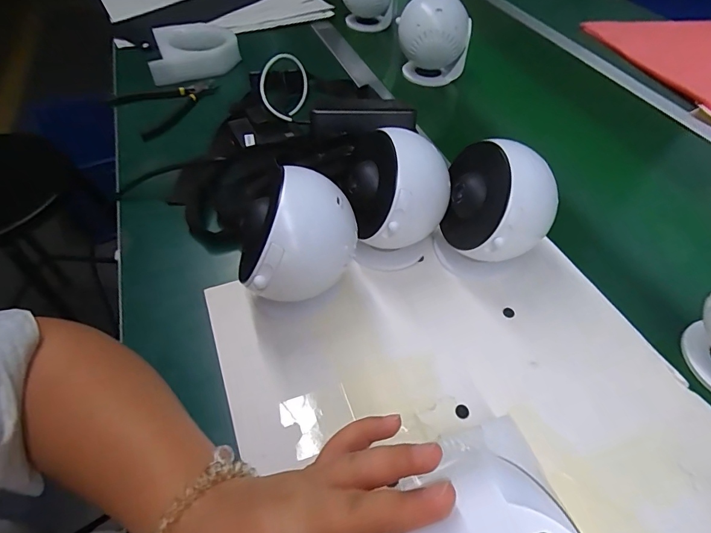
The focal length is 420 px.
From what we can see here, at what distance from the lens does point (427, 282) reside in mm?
402

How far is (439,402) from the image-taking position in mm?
325

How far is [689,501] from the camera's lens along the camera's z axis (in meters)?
0.283

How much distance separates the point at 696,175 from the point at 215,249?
123.6 cm

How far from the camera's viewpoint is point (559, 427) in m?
0.316

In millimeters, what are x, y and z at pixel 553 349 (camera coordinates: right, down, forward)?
(170, 70, 350)

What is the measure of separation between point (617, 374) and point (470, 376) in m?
0.119

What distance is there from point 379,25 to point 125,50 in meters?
0.461

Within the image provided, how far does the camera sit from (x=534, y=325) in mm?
367

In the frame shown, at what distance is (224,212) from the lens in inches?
17.93

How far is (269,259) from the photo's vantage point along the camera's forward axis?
0.970 ft

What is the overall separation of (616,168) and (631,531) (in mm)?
1446

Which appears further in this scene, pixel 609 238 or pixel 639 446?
pixel 609 238

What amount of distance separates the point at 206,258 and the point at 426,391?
248mm

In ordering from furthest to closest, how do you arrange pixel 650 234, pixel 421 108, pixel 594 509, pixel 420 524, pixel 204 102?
pixel 421 108 → pixel 650 234 → pixel 204 102 → pixel 594 509 → pixel 420 524

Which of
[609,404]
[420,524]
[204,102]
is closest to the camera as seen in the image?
[420,524]

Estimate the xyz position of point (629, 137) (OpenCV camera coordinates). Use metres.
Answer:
(0.921, -0.437, 1.332)

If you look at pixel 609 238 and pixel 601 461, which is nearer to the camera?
pixel 601 461

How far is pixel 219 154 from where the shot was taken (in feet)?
1.598

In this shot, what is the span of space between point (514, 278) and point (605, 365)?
0.108 meters

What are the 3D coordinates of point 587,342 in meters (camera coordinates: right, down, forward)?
(0.199, 0.065, 0.348)

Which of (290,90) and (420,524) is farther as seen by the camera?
(290,90)

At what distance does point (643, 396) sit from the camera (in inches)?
12.60
